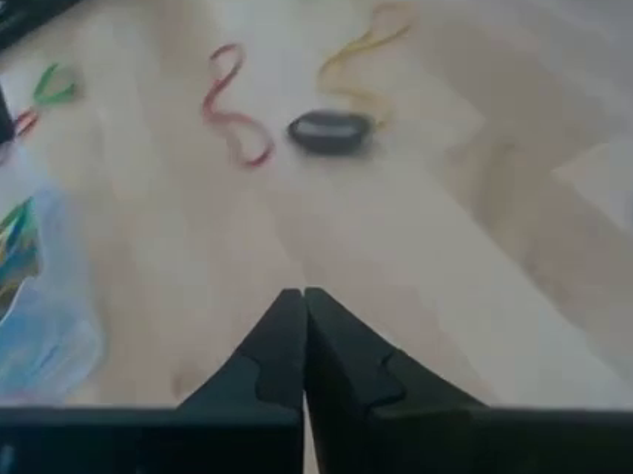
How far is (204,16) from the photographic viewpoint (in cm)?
46.0

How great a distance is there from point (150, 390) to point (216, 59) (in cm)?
28.8

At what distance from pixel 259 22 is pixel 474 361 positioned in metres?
0.340

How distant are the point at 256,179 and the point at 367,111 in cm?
8.7

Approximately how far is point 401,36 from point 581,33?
112 millimetres

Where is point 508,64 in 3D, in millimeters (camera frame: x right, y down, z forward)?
(118, -108, 319)

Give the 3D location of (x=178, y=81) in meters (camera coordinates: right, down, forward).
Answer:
(-0.123, -0.137, 0.414)

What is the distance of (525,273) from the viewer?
0.243 meters

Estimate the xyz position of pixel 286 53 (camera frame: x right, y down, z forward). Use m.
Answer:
(-0.026, -0.148, 0.390)

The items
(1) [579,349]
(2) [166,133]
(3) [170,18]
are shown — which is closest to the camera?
(1) [579,349]

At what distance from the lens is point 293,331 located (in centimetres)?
8.4

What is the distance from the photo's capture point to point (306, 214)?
0.974ft

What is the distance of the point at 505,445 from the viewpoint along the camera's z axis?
3.7 cm

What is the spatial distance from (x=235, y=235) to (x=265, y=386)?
244 millimetres

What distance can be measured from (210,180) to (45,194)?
6.13 inches

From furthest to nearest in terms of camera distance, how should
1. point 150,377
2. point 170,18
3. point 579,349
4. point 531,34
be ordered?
point 170,18 → point 531,34 → point 150,377 → point 579,349

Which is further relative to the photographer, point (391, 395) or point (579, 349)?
point (579, 349)

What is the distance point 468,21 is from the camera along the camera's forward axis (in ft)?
1.151

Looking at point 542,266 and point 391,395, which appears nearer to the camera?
point 391,395

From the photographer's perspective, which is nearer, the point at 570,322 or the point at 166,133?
the point at 570,322

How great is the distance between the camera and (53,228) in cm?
34.5

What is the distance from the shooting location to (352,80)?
350mm

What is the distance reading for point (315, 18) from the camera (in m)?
0.405
